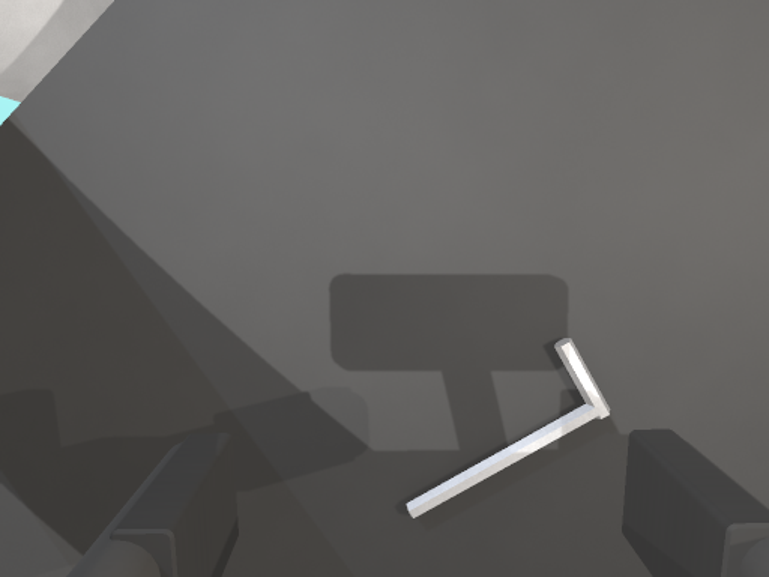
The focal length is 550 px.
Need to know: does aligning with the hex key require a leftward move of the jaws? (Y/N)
N
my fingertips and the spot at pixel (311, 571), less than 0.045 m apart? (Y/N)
N
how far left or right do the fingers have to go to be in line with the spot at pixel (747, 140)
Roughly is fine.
Estimate: 0.11 m to the right.
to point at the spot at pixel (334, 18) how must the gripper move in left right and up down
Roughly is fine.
The offset is 0.03 m to the left and 0.12 m up.
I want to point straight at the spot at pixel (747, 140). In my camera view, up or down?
Head up to aim at the spot at pixel (747, 140).
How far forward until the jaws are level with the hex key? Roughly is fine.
0.07 m more.
